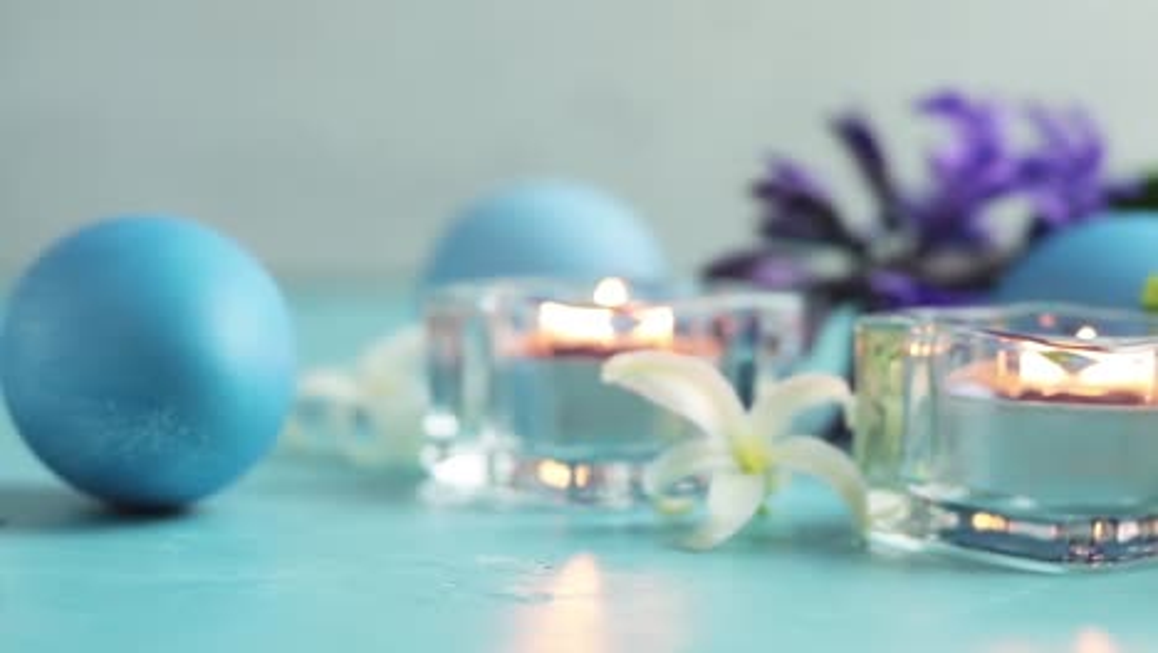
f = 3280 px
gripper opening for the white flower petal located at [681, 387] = 0.3 inches
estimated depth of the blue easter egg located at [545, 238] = 24.0 inches
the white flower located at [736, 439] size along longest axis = 1.6 inches
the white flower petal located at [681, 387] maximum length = 0.8 inches
